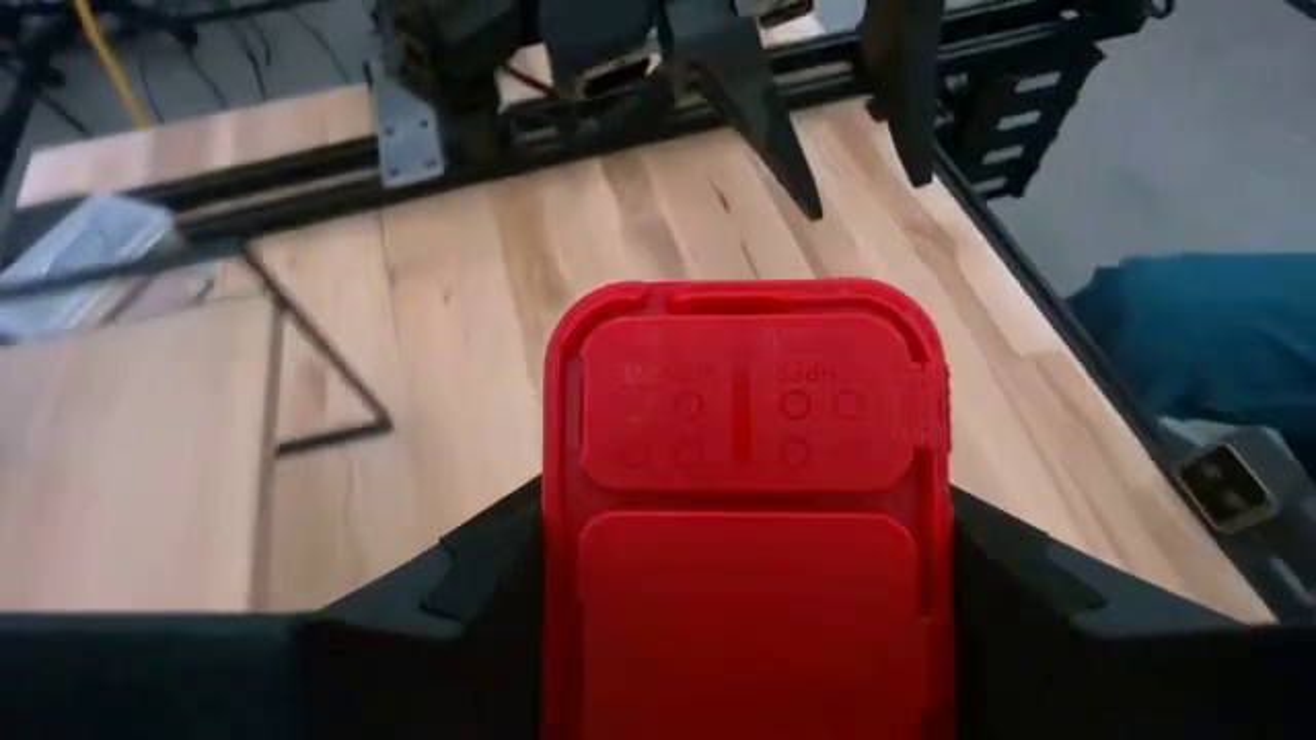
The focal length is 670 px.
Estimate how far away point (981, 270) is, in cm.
50.6
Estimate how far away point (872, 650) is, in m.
0.073
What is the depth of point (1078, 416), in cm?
43.5
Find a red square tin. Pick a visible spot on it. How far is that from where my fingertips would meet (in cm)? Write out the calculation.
Where the fingertips would meet: pixel (725, 493), depth ≈ 11.0 cm
Red square tin: pixel (745, 504), depth ≈ 7.7 cm
Forward = object depth − fingertip depth = 7.7 − 11.0 = -3.3 cm
Right of the fingertips ≈ -0.1 cm
Down from the fingertips ≈ -0.4 cm
Distance = √(forward² + right² + down²) = √((-3.3)² + (-0.1)² + (-0.4)²) = 3.3 cm
